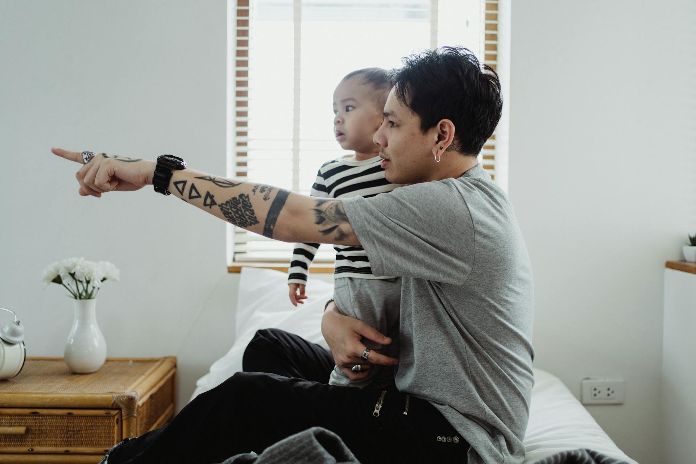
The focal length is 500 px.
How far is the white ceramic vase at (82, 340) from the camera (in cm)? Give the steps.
Edge pixels: (85, 299), (85, 373)
Real size ≈ 27.1 cm
Size in pixels = 373 - 299 = 74 px
Depth = focal length × real size / size in pixels = 500 × 27.1 / 74 = 183.1 cm
